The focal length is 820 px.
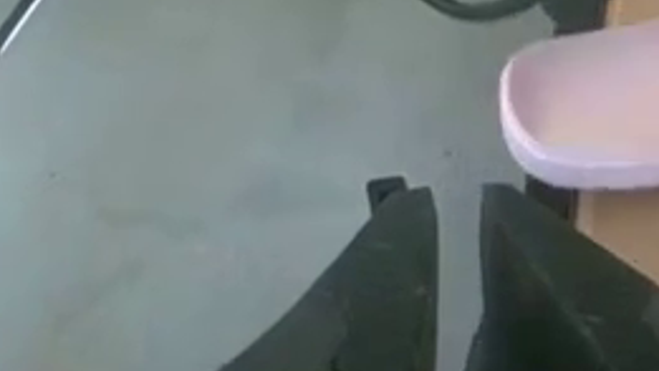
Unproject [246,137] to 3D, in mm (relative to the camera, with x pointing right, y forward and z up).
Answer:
(-175, 1773, 107)

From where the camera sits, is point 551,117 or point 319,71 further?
point 319,71

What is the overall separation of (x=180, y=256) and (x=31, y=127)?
65.7cm

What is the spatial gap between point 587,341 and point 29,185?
6.495ft

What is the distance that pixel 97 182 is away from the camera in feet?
6.06

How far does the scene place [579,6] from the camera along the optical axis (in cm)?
32.6

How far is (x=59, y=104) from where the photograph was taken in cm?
205.8

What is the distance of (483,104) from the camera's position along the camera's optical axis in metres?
1.59

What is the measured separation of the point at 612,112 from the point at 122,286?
1.40m

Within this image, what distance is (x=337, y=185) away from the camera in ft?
5.30

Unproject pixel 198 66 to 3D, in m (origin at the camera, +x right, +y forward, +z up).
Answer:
(-0.311, 1.965, 0.288)

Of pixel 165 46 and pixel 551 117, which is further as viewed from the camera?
pixel 165 46

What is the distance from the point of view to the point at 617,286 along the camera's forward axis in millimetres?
75

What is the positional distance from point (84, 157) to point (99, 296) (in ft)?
1.29

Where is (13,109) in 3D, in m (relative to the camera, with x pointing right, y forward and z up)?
(-0.794, 2.113, 0.198)

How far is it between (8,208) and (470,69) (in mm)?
1077

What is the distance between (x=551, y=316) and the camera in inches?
2.92

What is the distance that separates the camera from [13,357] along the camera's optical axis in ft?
5.39

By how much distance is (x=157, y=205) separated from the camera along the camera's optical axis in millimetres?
1750

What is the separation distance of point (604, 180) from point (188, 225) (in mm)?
1374
